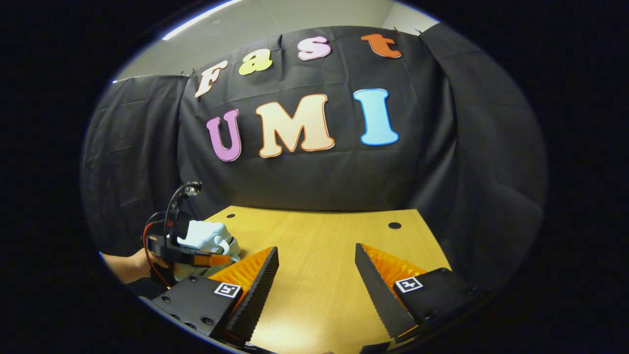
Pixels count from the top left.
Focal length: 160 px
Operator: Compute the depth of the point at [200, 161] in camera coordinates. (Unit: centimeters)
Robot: 82.9 centimeters.
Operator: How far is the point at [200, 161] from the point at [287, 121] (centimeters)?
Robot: 67.1 centimeters.
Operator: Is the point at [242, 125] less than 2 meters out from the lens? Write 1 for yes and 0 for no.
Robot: 1
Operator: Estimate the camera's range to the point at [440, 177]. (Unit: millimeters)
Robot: 610 millimeters.
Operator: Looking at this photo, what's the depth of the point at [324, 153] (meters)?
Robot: 0.686 meters.
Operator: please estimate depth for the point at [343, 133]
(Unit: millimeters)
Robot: 648 millimeters.
